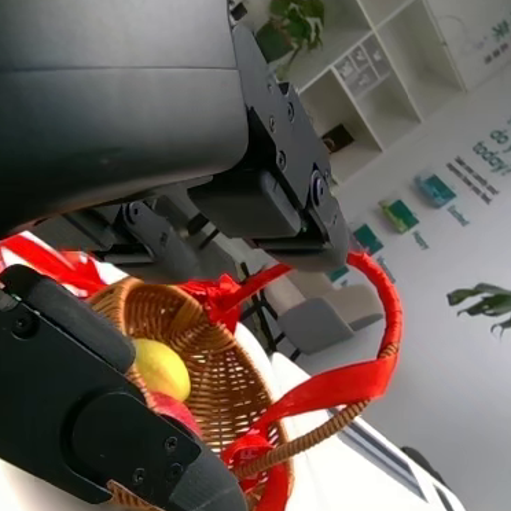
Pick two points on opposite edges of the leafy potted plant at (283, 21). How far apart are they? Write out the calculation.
Real size ≈ 39.1 cm
Edges: (269, 5), (310, 50)
Apparent size = √((310 − 269)² + (50 − 5)²) = 61 px
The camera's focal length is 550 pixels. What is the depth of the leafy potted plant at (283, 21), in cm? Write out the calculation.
Distance = focal length × real size / apparent size = 550 × 39.1 / 61 = 352.5 cm
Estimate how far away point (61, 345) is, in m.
0.09
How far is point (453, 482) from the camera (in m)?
2.56
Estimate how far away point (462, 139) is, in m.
3.51
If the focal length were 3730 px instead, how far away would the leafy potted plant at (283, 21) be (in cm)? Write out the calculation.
Distance = focal length × real size / apparent size = 3730 × 39.1 / 61 = 2390.9 cm
